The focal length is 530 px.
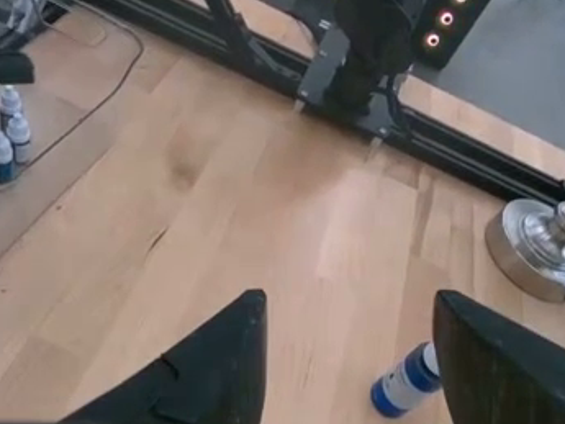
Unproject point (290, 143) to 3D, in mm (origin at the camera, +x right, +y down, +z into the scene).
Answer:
(10, -80, 624)

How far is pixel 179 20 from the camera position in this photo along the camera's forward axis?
2.219 feet

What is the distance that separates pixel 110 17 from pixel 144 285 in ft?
1.254

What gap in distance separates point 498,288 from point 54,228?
45.9cm

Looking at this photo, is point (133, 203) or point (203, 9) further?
point (203, 9)

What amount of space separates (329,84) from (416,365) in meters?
0.396

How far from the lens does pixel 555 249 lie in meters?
0.589

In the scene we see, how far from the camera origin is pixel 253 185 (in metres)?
0.560

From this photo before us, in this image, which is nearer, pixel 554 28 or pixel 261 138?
pixel 261 138

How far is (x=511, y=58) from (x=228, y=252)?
121.14 inches

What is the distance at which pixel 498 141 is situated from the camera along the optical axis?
770mm

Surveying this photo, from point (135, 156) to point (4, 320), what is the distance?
20.4cm

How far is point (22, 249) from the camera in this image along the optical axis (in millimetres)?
427

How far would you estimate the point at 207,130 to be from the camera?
1.935 ft

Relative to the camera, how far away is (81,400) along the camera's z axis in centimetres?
36.9

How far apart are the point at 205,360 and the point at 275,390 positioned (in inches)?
14.54

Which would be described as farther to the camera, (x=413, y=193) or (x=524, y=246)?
(x=413, y=193)

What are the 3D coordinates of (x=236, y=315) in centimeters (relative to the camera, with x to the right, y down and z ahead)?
(-0.8, 1.8, 9.1)

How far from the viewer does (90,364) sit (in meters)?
0.387

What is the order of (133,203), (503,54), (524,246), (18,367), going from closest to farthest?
(18,367)
(133,203)
(524,246)
(503,54)

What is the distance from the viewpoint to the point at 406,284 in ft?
1.785

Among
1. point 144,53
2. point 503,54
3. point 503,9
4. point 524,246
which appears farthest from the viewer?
point 503,9

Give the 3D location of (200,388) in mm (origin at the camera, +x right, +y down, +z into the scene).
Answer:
(-10, 22, 66)
